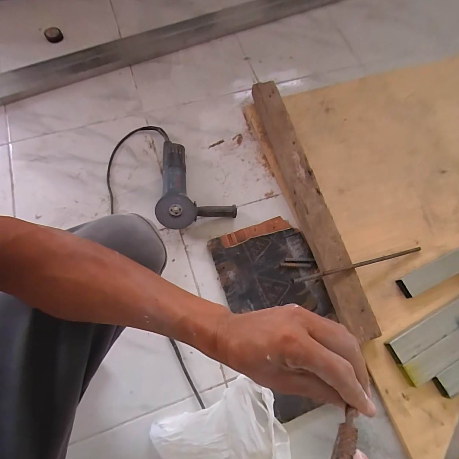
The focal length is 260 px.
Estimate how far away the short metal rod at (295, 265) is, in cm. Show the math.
Edges: (280, 264), (311, 266)
Real size ≈ 8.2 cm
Size in pixels = √((311 - 280)² + (266 - 264)²) = 31 px
Distance from the camera = focal length · real size / size in pixels = 260 · 8.2 / 31 = 68.8 cm
